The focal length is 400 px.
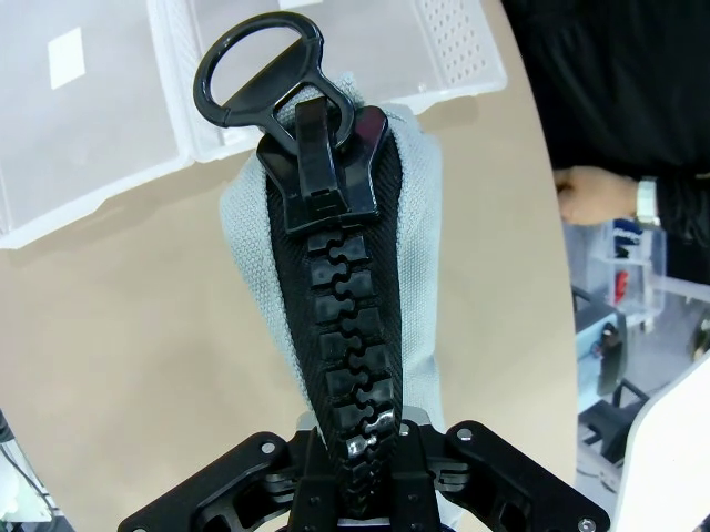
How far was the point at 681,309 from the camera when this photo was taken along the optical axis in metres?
1.517

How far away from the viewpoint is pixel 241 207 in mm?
92

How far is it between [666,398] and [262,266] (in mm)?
602

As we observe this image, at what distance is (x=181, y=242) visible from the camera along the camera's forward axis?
0.967 ft

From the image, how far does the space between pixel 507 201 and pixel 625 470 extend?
45.6cm

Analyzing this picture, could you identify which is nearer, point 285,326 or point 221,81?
point 285,326

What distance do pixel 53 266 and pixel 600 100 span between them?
1.755 ft

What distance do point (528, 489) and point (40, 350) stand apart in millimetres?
387

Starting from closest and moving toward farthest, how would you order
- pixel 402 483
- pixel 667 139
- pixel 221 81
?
1. pixel 402 483
2. pixel 221 81
3. pixel 667 139

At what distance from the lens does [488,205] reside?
0.334m

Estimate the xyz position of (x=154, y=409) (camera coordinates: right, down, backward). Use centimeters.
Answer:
(-17.6, 11.9, -31.1)

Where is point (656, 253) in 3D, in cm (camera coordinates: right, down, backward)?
(128.2, -8.8, -138.0)

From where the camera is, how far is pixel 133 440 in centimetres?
31.2

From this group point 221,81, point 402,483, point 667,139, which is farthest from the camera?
point 667,139

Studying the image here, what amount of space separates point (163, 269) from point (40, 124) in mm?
177

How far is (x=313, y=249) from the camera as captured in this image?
0.273 ft

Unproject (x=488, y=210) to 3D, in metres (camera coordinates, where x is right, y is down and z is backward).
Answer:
(0.116, -0.055, -0.334)

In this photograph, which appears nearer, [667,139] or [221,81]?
[221,81]

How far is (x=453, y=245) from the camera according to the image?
0.334 m

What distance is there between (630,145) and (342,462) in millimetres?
425

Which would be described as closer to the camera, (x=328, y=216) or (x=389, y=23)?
(x=328, y=216)

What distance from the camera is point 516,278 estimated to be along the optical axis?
1.147ft

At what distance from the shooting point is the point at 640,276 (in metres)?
1.401
